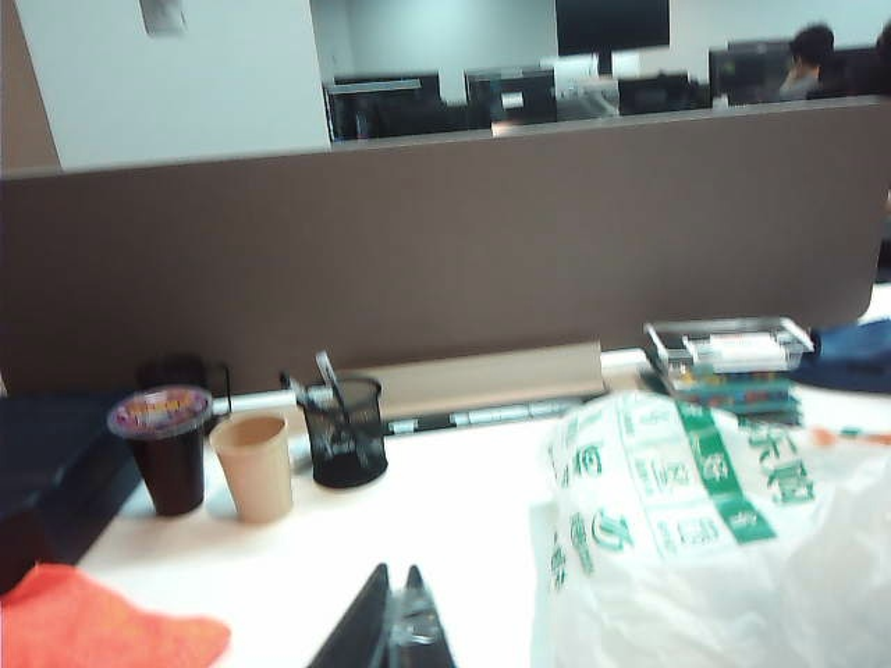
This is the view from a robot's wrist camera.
Query: To put the orange cloth at pixel (60,618) at the tan paper cup at pixel (248,444), which way in the frame must it move? Answer with up or down.
Result: up
Query: Please state whether the dark cup at pixel (344,439) is down or up from the orange cloth at pixel (60,618) in the image frame.
Result: up
Query: Imagine sliding the bag at pixel (719,542) to where the dark cup at pixel (344,439) is: how far left/right, up/down and forward/back does it go, by the camera's axes? Give it in cm. Count right and down and forward as positive.
Result: [-27.1, -1.0, 30.1]
Query: The bag at pixel (719,542): which way does the tan paper cup at pixel (248,444) have to move to get there, right or left?
Result: right
Query: With respect to the camera, is the bag at pixel (719,542) moved farther or closer when it's brought to the tan paper cup at pixel (248,444)?
Result: farther
Query: Hey, can you tell me if the tan paper cup at pixel (248,444) is narrower than 3 cm? Yes or no?
Result: No
Query: State whether the dark cup at pixel (344,439) lies to the right or left of the orange cloth at pixel (60,618) as seen in the image.
Result: right
